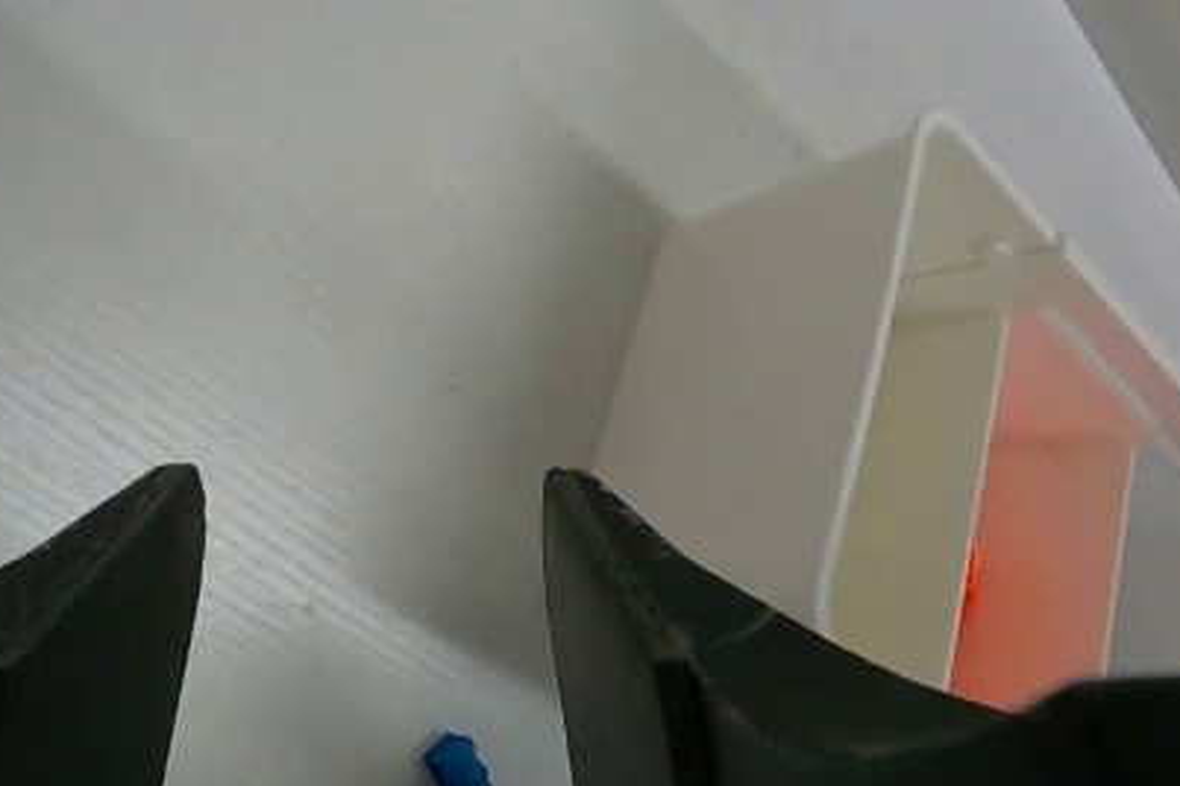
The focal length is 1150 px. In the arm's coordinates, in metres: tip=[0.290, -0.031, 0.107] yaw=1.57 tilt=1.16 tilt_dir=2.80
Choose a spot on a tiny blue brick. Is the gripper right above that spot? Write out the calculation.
Tiny blue brick: at (456, 766)
Where the gripper would land: (88, 512)
Offset right in the image ≈ 0.092 m
Offset up in the image ≈ -0.061 m
Image right, in the arm's axes = (cos(yaw), sin(yaw)) = (cos(1.57), sin(1.57)) = (0.001, 1.000)
Image up, in the arm's axes = (-sin(yaw), cos(yaw)) = (-1.000, 0.001)
Move = offset right × image right + offset up × image up = 0.092 × (0.001, 1.000) + (-0.061) × (-1.000, 0.001) = (0.061, 0.092) m
Goal = tip + move = (0.290, -0.031) + (0.061, 0.092) = (0.351, 0.061) m
Length of the move = √(0.061² + 0.092²) = 0.110 m
Lined up (within 0.02 m)? 0.110 ≥ 0.02, so no
